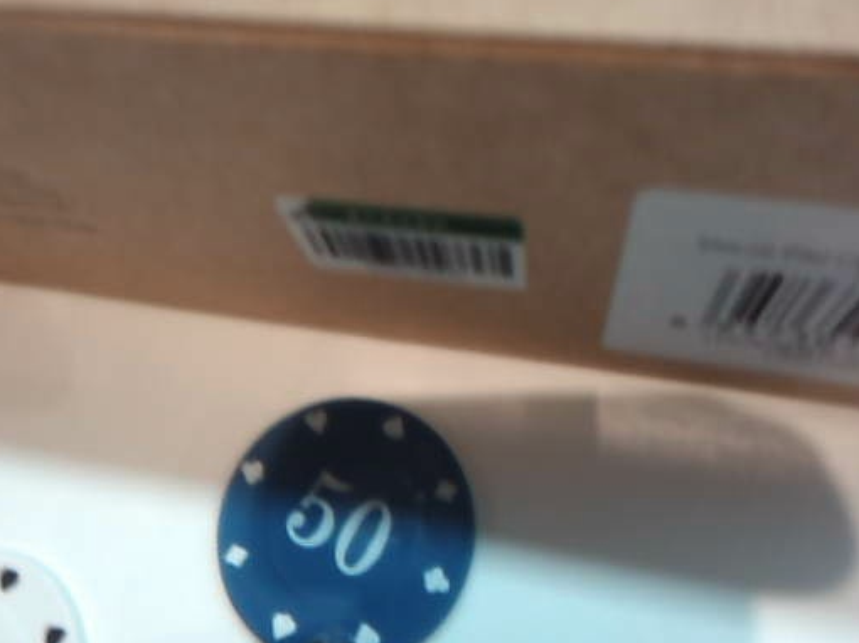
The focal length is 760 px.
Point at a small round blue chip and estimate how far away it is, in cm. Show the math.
Location: (347, 505)
Edge pixels: (220, 525), (474, 536)
Span in pixels = sqrt((474 - 220)^2 + (536 - 525)^2) = 254 px
Actual span ≈ 3.8 cm
Distance from the camera = focal length * actual span / span in pixels = 760 * 3.8 / 254 = 11.4 cm
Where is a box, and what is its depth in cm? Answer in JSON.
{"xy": [93, 122], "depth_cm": 7.9}
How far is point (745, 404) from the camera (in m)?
0.110
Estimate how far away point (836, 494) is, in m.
0.105
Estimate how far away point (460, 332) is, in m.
0.112
